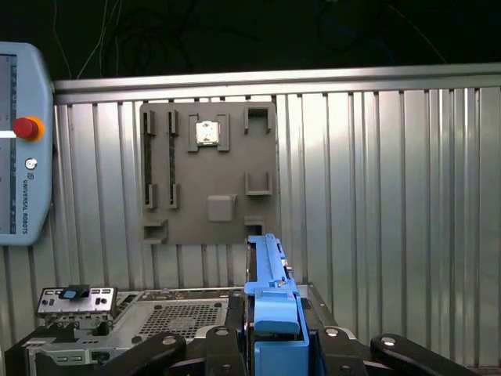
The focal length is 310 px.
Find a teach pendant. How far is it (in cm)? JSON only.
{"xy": [23, 149], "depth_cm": 44.4}
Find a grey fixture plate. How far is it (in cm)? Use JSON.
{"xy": [207, 172], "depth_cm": 47.4}
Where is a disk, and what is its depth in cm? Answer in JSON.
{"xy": [270, 273], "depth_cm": 17.0}
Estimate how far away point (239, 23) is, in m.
1.279
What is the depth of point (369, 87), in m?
0.478
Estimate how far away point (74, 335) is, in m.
0.351
